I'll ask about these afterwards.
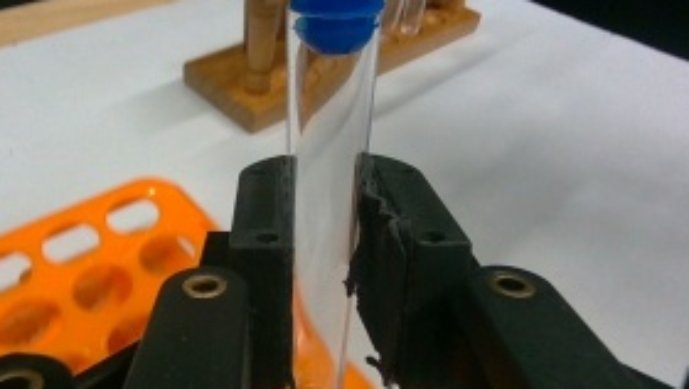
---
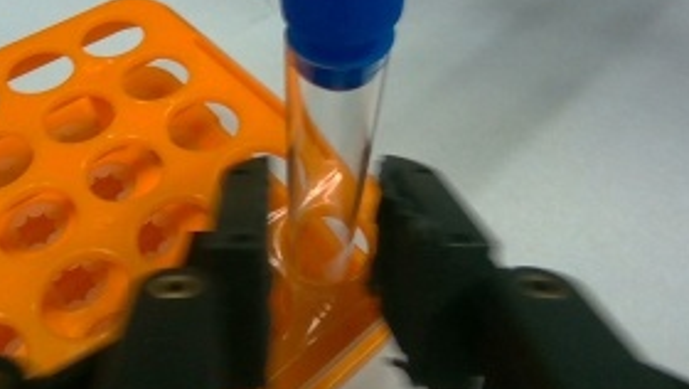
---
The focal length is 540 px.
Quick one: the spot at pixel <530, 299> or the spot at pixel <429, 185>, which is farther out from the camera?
The spot at pixel <429, 185>

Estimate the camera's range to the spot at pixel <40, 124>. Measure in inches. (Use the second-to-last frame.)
Approximately 11 in

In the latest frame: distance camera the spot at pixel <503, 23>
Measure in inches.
Approximately 10 in

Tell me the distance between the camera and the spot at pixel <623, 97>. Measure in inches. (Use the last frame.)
Approximately 9 in

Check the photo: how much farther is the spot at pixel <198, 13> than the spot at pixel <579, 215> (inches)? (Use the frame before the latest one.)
Approximately 4 in

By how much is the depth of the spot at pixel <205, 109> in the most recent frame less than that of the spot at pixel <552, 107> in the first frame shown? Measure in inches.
9 in

